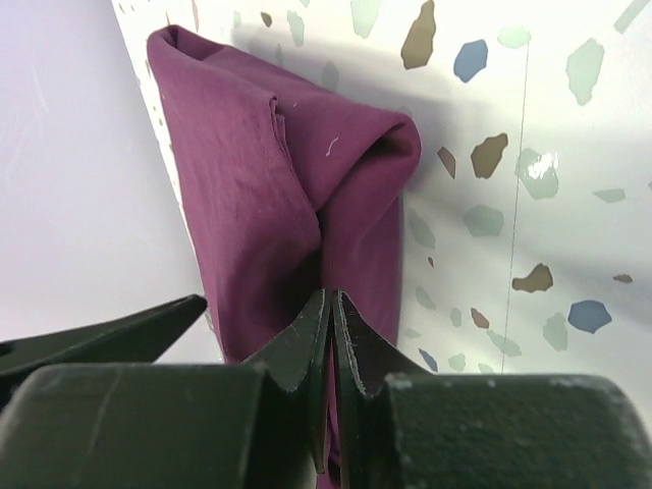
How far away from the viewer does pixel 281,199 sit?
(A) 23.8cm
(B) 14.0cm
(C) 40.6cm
B
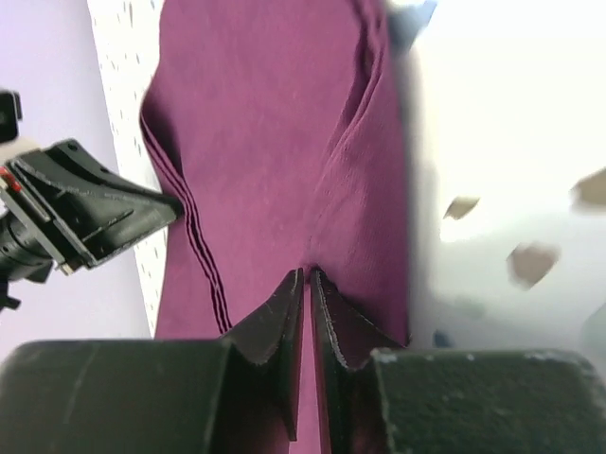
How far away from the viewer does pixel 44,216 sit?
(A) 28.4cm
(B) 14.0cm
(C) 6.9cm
A
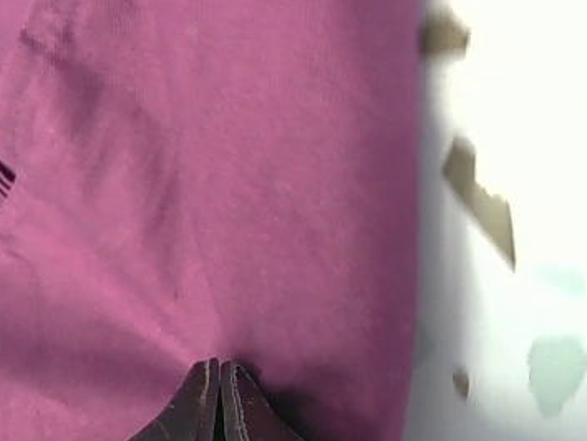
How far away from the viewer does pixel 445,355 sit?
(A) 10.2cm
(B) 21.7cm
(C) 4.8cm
A
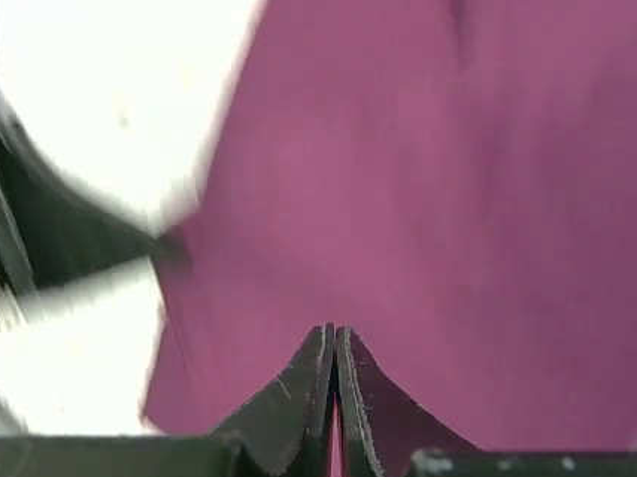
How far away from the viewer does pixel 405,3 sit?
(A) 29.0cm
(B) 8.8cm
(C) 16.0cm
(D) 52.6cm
A
